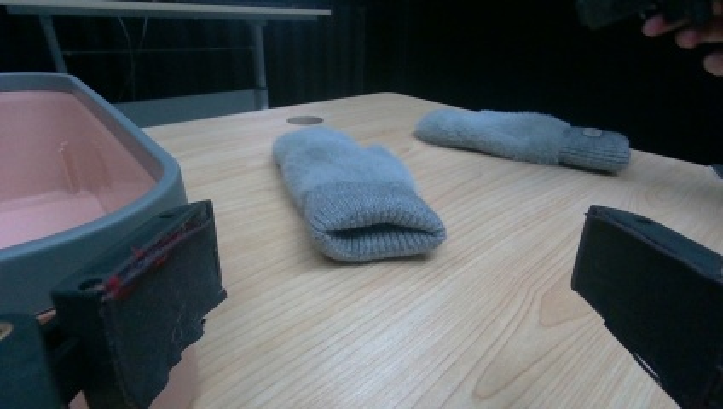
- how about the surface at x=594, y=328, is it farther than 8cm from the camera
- yes
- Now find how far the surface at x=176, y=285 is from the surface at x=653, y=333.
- about 9.3cm
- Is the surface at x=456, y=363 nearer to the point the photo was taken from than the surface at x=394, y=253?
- yes
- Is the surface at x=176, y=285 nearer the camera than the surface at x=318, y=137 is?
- yes
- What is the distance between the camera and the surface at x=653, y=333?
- about 7.2cm
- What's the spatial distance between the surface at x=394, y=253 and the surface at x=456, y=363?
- about 7.8cm
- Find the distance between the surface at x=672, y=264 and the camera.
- about 6.8cm
